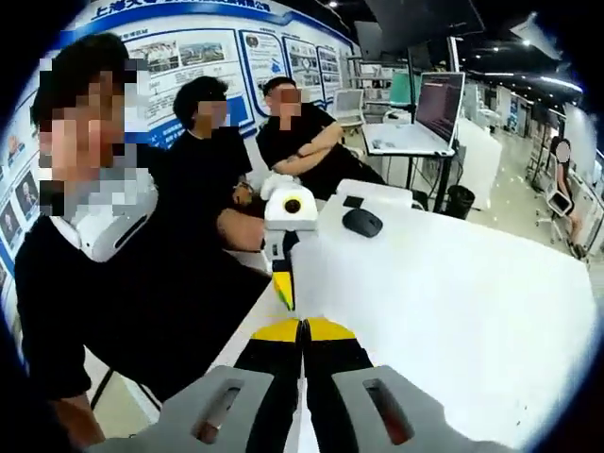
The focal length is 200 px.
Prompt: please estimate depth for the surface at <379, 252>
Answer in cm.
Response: 39.2cm.

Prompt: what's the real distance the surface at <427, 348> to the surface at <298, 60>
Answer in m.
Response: 3.016m.

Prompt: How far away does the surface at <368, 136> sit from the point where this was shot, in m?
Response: 0.583m.

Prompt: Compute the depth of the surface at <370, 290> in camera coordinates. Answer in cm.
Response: 33.0cm.

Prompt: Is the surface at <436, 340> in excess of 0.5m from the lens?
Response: No.

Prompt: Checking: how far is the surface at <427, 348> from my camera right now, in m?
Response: 0.223m.

